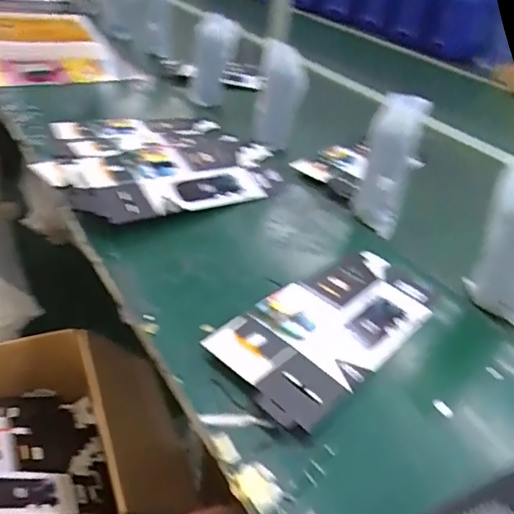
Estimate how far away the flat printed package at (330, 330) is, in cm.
58.6
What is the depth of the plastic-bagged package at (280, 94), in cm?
108.5
